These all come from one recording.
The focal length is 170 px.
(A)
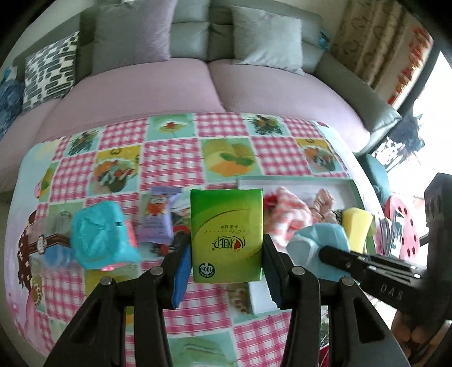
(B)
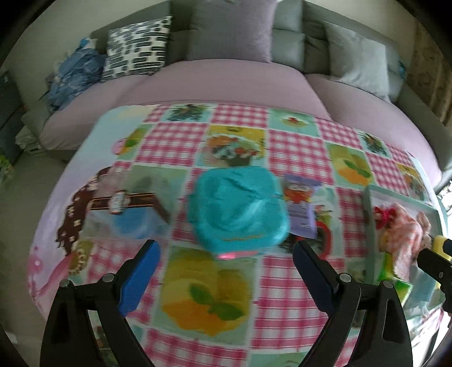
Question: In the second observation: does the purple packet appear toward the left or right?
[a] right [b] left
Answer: a

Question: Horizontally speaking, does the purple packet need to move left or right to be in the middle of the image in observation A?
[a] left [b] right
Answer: b

